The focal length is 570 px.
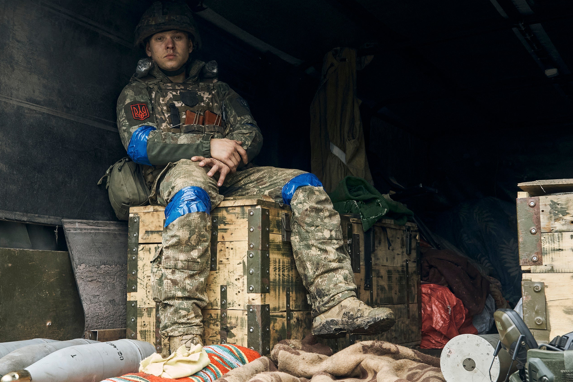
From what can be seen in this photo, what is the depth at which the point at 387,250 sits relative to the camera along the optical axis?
3787 millimetres

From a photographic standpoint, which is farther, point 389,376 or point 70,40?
point 70,40

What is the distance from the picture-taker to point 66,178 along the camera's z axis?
3202mm

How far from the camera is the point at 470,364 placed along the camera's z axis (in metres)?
2.16

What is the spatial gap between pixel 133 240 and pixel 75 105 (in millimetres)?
897

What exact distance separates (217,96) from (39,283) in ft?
4.94

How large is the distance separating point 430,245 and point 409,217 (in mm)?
1329

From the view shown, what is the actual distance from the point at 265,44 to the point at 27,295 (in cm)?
277

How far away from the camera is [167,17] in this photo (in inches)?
133

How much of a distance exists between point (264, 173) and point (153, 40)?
1.07 meters

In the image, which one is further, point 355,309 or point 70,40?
point 70,40

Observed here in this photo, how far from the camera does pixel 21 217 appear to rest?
2942mm

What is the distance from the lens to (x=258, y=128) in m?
3.69

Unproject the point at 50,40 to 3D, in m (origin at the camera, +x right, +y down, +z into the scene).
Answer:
(-1.31, -0.83, 3.19)

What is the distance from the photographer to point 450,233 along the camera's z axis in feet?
19.8

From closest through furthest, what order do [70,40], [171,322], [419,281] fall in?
[171,322] < [70,40] < [419,281]

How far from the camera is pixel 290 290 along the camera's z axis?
9.42ft

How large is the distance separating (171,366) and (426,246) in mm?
3445

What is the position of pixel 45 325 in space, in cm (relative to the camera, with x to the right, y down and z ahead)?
(-122, 68, 288)

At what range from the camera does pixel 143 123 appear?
314 cm

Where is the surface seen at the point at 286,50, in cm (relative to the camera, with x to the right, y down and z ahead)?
(0, -118, 485)

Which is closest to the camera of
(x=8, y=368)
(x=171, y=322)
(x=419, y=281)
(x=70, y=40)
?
(x=8, y=368)

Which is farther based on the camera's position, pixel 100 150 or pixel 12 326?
pixel 100 150
